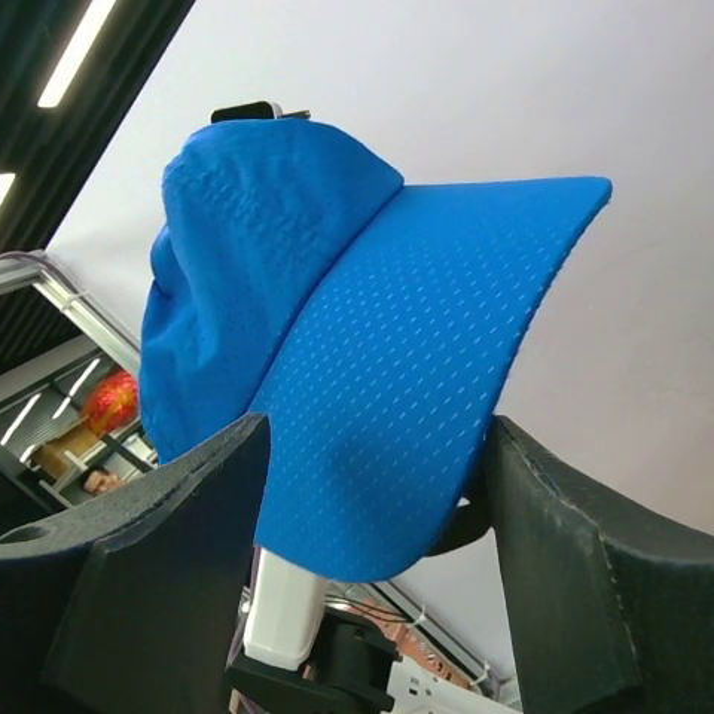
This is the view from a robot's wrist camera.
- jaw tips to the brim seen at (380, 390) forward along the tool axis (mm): 14
